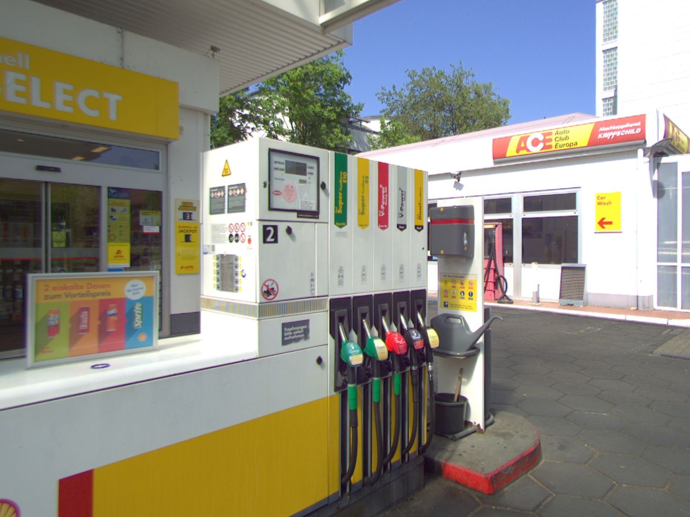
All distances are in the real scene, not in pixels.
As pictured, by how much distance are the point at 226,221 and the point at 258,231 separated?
241mm

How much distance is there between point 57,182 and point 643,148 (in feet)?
36.4

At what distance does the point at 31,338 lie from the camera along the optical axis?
6.45 meters

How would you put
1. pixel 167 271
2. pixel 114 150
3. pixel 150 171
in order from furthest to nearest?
pixel 114 150 → pixel 150 171 → pixel 167 271

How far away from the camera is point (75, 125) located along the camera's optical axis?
6.45 m

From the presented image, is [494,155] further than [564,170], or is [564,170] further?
[494,155]

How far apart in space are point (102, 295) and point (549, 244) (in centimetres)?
1677

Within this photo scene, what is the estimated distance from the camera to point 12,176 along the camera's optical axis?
20.0 ft

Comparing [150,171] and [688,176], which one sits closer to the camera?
[150,171]

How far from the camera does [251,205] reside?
216cm

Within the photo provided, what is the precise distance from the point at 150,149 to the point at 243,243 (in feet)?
18.5

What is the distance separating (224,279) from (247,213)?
1.18 feet

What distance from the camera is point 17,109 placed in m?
5.81

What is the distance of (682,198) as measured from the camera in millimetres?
9980

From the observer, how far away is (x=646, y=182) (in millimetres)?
10131

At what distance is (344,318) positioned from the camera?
1031 centimetres

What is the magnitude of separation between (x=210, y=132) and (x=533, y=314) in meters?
7.48

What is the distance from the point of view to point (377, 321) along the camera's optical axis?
971 centimetres

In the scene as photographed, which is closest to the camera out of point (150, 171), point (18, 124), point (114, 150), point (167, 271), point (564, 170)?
point (167, 271)

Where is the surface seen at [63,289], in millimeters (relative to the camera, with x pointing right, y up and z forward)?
(-1043, -109, 1868)

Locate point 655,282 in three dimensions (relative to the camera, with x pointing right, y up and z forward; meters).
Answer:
(7.16, -0.53, 10.38)

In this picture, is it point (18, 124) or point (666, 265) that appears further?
point (666, 265)

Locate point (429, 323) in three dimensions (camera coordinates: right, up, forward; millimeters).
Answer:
(1665, -1231, 9209)
